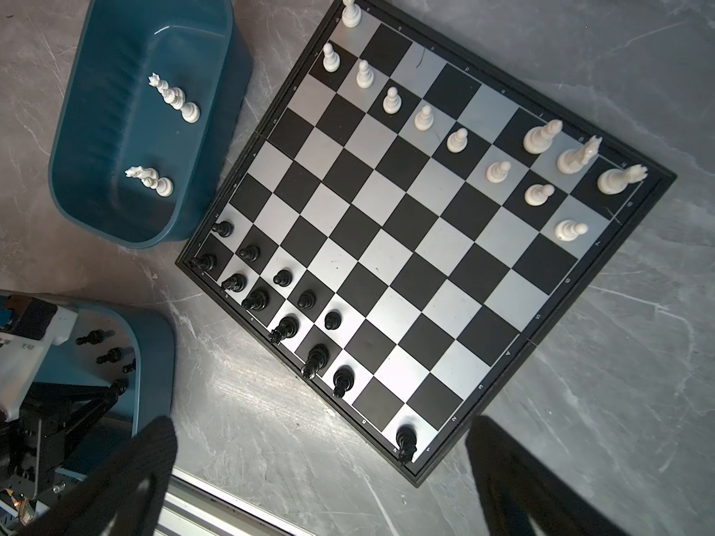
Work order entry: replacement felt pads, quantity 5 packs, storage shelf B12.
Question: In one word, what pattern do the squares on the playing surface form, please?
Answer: Checkered

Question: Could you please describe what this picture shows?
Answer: A chessboard with white and black pieces sits on a grey marbled surface, next to two blue-green bins that hold more pieces, with part of a robotic device at the left edge.

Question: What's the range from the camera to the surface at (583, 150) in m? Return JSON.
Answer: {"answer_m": 0.242}

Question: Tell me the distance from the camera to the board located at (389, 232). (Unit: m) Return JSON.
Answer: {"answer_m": 0.282}

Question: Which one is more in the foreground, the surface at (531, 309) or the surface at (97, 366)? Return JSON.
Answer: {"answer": "surface at (531, 309)"}

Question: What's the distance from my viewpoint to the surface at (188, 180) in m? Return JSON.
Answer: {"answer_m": 0.252}

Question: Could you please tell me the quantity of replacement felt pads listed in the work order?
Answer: The work order lists 5 packs of replacement felt pads.

